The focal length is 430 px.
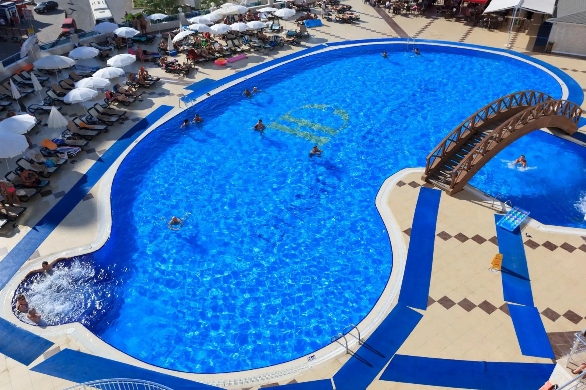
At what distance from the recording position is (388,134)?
21.8 m

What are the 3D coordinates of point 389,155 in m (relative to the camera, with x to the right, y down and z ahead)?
(4.55, -1.84, 20.08)

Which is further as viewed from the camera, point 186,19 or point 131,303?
point 186,19

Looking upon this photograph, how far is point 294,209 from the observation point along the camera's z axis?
17141 millimetres

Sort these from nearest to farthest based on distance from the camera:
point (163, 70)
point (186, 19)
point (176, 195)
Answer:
point (176, 195) < point (163, 70) < point (186, 19)

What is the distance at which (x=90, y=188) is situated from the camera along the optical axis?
17.8 m

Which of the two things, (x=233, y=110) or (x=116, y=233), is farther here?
(x=233, y=110)

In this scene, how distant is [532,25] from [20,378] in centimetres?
3847

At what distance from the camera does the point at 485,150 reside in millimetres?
16484

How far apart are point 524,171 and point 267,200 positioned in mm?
11431

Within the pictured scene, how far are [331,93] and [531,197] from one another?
12689mm

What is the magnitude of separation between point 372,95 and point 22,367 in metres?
21.2

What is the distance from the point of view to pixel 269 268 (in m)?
14.7

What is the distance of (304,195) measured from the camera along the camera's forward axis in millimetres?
17812

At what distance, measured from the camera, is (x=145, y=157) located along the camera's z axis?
19938 millimetres

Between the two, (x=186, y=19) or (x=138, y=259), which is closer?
(x=138, y=259)

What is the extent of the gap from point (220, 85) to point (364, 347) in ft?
62.0

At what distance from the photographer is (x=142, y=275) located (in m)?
14.4

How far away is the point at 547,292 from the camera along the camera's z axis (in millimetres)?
13102

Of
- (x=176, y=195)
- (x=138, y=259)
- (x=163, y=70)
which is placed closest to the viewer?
(x=138, y=259)

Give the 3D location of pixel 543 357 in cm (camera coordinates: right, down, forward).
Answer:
(665, 431, 1134)

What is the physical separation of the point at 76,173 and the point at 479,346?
16784 mm

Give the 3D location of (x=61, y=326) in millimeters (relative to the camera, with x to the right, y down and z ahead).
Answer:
(-6800, 3884, 12562)
